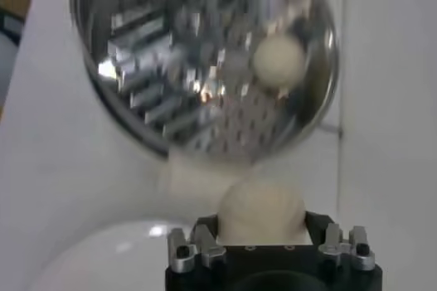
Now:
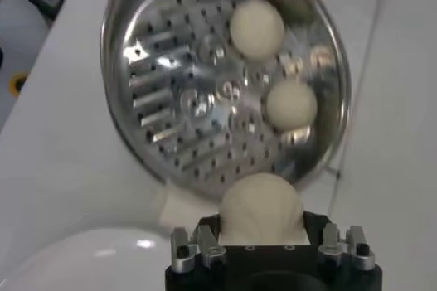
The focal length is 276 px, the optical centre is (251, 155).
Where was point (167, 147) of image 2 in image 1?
[162, 123]
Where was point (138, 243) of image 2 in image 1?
[150, 231]
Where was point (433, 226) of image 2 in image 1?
out of view
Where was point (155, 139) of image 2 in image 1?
[148, 118]
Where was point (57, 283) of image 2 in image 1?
[79, 287]
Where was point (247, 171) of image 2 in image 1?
[248, 136]
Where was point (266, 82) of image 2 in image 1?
[249, 45]
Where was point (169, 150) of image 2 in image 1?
[165, 126]
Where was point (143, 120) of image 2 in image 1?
[131, 100]
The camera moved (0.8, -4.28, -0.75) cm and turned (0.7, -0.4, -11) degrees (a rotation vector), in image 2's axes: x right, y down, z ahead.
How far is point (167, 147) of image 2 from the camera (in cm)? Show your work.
Same point in image 1: (162, 123)
Lens distortion: small
Corrected for the turn = (162, 123) rotated by (-0.7, 0.4, 11) degrees = (172, 110)
Shift in y = 110 - 147 = -37 px
Pixels from centre = 110 - 155 = -45 px
Depth = (focal length * move down - pixels from centre * move ahead) / shift = (276 * (-4.28) - (-45) * (-0.75)) / (-37) = (-1181.28 - 33.75) / (-37) = -1215.03 / (-37) = 32.8 cm
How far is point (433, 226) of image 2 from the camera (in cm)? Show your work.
Same point in image 1: out of view, so can't triangulate
Depth ~ 41.6 cm
